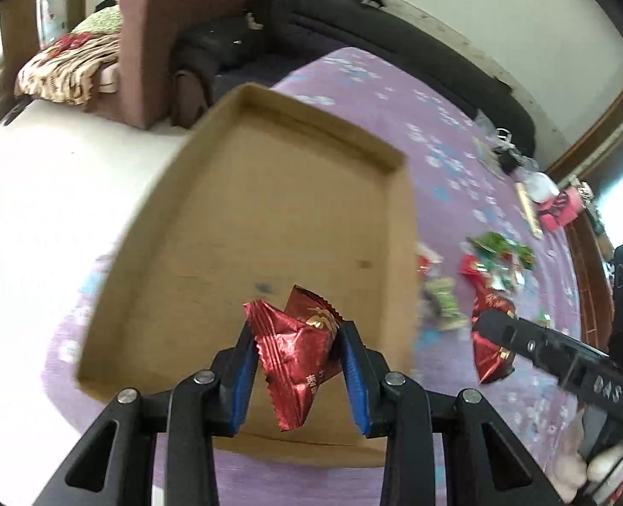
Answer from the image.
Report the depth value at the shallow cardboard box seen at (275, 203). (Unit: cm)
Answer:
21.7 cm
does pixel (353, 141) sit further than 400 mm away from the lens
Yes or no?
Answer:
no
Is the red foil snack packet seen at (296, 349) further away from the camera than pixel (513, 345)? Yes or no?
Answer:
no
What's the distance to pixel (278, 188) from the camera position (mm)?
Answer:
226 mm
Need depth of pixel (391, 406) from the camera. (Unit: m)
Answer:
0.066 m
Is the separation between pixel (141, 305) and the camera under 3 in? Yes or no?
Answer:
no
